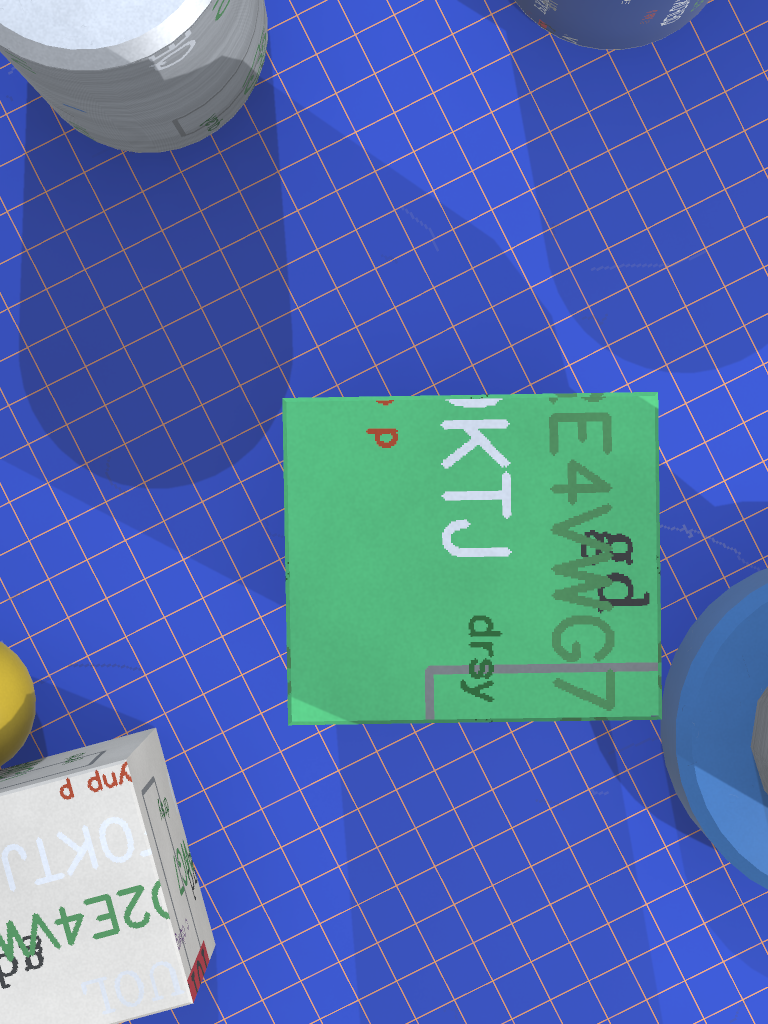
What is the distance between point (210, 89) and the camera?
17.94 inches

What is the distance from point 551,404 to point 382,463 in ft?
0.112

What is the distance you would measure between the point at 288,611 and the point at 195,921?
0.673 feet

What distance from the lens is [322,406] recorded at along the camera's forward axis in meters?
0.312

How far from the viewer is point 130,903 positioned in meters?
0.451

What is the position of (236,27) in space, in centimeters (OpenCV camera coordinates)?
(-3.9, -12.9, 43.6)

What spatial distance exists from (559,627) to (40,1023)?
224 mm

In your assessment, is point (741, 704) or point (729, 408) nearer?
point (741, 704)

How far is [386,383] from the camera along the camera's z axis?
0.505 meters

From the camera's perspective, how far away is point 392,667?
1.027 ft

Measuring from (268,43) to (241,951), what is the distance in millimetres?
282

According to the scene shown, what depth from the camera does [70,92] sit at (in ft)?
1.393

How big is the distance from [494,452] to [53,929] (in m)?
0.219

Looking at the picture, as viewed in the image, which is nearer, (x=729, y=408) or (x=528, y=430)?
(x=528, y=430)

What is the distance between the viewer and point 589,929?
1.668 feet

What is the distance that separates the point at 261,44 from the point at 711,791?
10.08 inches

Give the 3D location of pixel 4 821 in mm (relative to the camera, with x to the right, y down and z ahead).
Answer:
(-105, 85, 450)

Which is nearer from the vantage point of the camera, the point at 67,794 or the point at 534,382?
the point at 67,794

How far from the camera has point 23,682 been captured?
480 mm

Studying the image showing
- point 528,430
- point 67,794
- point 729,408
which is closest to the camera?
point 528,430

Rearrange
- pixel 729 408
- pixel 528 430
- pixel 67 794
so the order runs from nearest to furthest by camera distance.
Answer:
pixel 528 430
pixel 67 794
pixel 729 408

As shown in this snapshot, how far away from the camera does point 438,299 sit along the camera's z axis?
1.654 feet

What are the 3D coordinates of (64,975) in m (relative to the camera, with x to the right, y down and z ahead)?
(-0.088, 0.128, 0.451)
